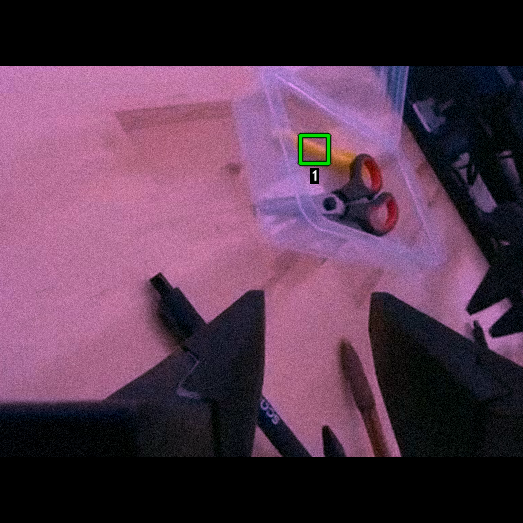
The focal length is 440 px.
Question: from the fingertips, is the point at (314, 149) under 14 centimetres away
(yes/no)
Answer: No.

